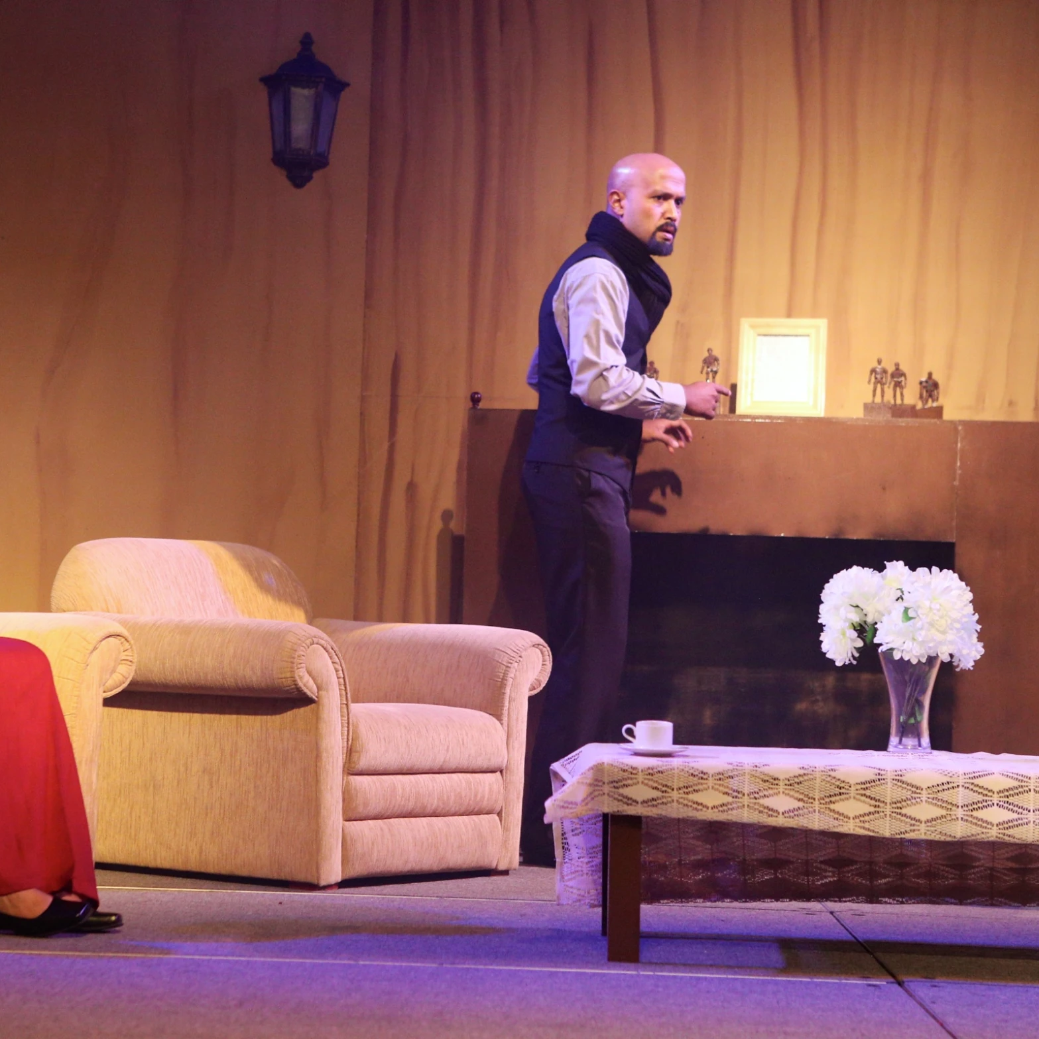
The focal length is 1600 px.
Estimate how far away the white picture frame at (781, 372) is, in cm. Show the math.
Opposite edges: (781, 318), (781, 415)
Actual span ≈ 29.8 cm
Apparent span = 415 - 318 = 97 px
Distance from the camera = focal length × actual span / apparent span = 1600 × 29.8 / 97 = 491.5 cm
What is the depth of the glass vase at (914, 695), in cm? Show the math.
Opposite edges: (891, 650), (893, 751)
Actual span ≈ 19.4 cm
Apparent span = √((893 - 891)² + (751 - 650)²) = 101 px
Distance from the camera = focal length × actual span / apparent span = 1600 × 19.4 / 101 = 307.3 cm
